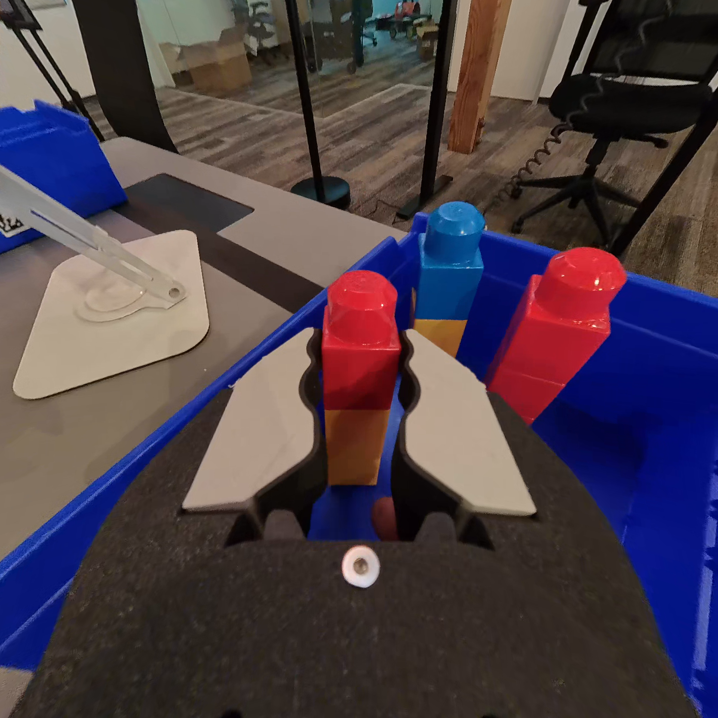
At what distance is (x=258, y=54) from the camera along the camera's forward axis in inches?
176.36

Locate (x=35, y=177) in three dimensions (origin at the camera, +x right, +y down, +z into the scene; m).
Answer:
(-0.414, -0.233, 0.385)

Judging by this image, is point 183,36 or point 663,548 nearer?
point 663,548

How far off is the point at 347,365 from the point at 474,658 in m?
0.090

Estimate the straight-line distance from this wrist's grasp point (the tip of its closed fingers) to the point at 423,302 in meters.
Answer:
0.050

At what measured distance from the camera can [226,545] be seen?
5.5cm

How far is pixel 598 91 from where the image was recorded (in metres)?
1.179

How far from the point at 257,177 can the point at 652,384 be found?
2590mm

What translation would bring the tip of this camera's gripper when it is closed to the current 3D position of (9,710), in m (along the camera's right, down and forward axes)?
(-0.172, 0.182, 0.004)

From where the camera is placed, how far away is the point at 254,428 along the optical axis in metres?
0.078

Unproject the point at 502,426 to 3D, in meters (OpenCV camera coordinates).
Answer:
(0.038, 0.018, 0.080)

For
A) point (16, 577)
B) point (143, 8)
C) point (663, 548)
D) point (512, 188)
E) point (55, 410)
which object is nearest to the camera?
point (16, 577)

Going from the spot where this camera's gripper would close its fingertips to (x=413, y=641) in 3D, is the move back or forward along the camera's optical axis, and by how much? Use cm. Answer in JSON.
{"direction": "back", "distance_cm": 10.1}

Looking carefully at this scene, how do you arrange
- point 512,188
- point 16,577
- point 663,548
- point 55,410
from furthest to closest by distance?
point 512,188 → point 55,410 → point 663,548 → point 16,577

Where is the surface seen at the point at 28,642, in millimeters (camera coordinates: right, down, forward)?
(-121, 104, 110)

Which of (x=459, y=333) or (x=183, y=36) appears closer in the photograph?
(x=459, y=333)

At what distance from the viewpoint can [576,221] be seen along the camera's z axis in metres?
1.642

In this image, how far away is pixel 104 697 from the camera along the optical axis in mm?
37

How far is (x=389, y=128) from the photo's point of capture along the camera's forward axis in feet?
8.693

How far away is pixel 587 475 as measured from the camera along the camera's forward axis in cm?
19.5

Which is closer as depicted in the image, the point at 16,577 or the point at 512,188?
the point at 16,577

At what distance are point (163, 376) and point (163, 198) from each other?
0.370 metres

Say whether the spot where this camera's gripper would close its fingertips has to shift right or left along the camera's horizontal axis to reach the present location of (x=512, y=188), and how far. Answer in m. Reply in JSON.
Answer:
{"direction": "right", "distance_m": 0.918}

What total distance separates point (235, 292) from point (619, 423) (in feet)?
1.175

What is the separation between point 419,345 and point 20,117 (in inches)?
29.93

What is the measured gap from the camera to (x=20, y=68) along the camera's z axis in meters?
3.149

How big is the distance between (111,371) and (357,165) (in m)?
2.439
